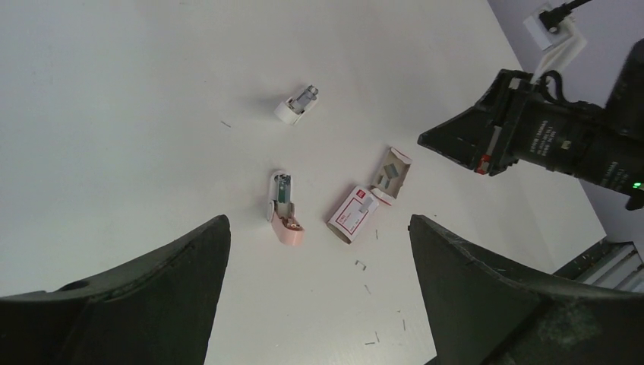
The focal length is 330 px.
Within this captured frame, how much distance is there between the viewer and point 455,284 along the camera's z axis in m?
0.099

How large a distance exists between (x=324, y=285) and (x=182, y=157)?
213mm

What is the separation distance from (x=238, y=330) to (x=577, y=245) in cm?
60.8

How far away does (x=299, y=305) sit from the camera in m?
0.358

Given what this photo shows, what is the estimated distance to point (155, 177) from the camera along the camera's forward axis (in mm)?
338

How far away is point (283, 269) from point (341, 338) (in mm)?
101

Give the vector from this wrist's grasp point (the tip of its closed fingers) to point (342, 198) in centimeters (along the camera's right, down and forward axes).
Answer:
(2.4, -0.1, 27.1)

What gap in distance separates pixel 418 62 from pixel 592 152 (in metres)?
0.354

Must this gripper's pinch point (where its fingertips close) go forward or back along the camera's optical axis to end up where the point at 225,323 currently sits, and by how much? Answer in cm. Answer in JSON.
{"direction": "forward", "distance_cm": 17.4}

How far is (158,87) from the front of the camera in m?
0.367

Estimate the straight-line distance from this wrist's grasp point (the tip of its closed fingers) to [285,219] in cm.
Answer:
20.5

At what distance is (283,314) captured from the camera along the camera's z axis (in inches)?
13.71

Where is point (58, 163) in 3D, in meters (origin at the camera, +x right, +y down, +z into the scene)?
(-0.253, -0.021, 0.307)

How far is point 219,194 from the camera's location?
1.178ft

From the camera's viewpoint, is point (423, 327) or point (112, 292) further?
point (423, 327)

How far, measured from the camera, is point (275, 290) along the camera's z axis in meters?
0.352

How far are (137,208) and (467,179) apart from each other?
462 millimetres

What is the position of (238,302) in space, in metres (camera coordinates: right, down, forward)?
(-0.089, 0.119, 0.334)

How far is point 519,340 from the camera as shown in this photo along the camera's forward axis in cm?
6.7

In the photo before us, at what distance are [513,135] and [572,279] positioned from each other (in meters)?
0.418

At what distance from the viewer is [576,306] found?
52 millimetres

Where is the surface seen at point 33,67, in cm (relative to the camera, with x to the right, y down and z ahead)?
(-29.0, -11.7, 32.2)

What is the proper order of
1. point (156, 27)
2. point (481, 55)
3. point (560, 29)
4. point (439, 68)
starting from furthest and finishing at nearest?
point (481, 55) → point (439, 68) → point (156, 27) → point (560, 29)

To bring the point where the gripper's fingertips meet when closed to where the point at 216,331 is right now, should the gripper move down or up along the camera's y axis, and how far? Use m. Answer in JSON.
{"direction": "down", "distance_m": 0.126}

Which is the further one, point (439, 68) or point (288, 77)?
point (439, 68)

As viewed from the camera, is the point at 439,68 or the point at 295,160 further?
the point at 439,68

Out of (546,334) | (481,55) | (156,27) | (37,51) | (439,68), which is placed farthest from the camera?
(481,55)
